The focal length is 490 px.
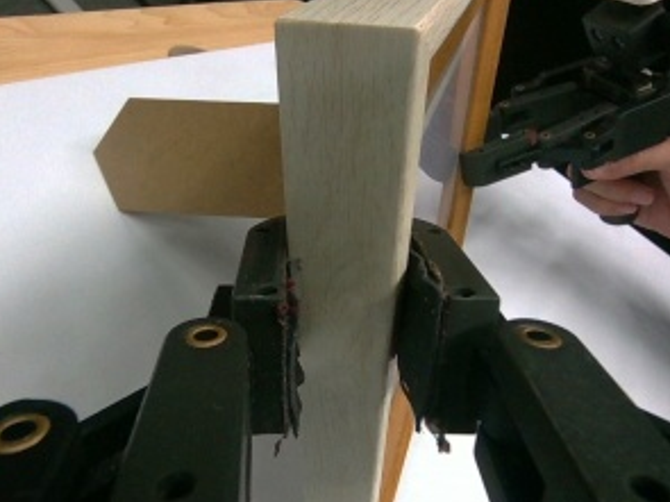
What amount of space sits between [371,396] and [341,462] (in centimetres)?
3.0

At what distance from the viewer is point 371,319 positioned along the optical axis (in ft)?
0.30

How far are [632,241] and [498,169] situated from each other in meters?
0.29

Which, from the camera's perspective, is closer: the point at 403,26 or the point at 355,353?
the point at 403,26

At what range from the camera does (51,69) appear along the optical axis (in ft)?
1.12

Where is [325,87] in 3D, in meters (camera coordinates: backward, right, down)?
(-0.073, -0.002, -0.024)

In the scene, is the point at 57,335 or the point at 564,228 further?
the point at 564,228

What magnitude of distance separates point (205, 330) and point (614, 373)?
0.36 meters

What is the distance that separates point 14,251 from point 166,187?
78 mm

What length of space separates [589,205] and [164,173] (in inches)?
11.15

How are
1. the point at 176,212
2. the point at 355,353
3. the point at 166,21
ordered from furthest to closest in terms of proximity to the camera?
1. the point at 166,21
2. the point at 176,212
3. the point at 355,353

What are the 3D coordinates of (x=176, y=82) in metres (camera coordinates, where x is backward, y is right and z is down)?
(-0.359, -0.120, -0.126)

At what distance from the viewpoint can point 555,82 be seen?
0.33 meters

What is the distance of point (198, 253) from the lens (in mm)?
266

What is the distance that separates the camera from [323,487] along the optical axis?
0.430 feet

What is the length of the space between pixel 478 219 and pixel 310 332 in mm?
343

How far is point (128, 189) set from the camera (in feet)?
0.86

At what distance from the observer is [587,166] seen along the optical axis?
0.935ft

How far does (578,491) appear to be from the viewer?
52mm

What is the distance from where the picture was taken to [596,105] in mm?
308

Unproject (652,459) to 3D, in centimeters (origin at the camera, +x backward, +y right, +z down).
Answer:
(-5.4, 3.3, 2.2)

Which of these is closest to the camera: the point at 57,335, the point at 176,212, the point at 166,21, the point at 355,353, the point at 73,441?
the point at 73,441
